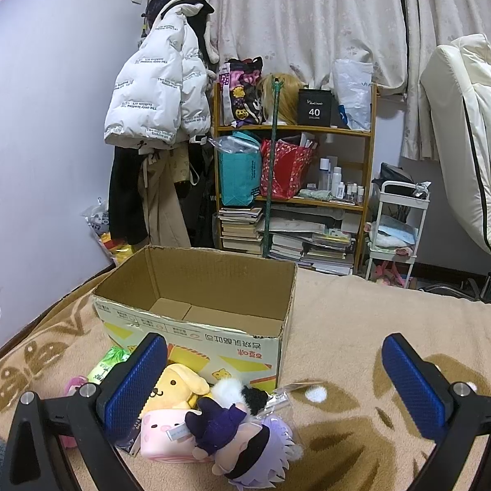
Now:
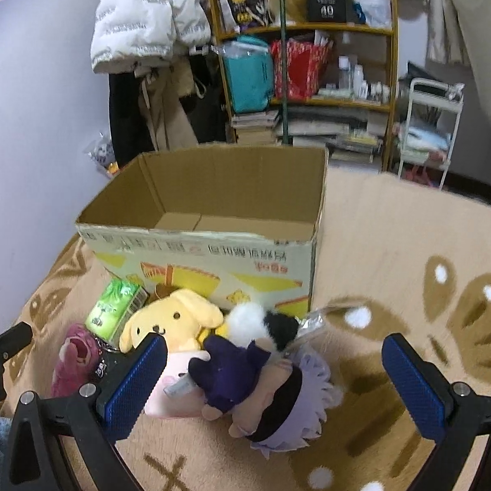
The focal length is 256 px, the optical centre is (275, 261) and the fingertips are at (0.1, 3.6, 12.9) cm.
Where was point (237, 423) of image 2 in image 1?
[218, 463]
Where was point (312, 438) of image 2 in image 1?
[277, 481]
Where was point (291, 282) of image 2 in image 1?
[263, 365]
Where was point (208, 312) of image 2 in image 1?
[198, 383]
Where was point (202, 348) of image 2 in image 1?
[193, 408]
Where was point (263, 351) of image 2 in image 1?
[241, 412]
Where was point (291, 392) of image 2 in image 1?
[261, 441]
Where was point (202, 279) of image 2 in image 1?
[195, 358]
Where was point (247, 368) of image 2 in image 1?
[228, 423]
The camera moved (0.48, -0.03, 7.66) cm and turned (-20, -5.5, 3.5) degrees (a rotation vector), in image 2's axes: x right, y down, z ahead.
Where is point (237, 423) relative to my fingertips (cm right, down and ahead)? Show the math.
Match in image 1: (218, 463)
Lens distortion: too large to triangulate
Estimated depth ≈ 15.5 cm
Right of the camera ≈ -2.7 cm
Down from the camera ≈ 11.6 cm
Offset = (right, down, depth) − fingertips = (-2.7, 11.6, 15.5) − (0.1, 3.6, 12.9) = (-2.8, 8.0, 2.6) cm
Between the fingers? no
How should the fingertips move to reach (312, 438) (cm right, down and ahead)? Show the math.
Match in image 1: (277, 481)
Lens distortion: too large to triangulate
Estimated depth ≈ 16.7 cm
Right of the camera ≈ 3.0 cm
Down from the camera ≈ 14.1 cm
Offset = (right, down, depth) − fingertips = (3.0, 14.1, 16.7) − (0.1, 3.6, 12.9) = (2.9, 10.5, 3.8) cm
Between the fingers? no
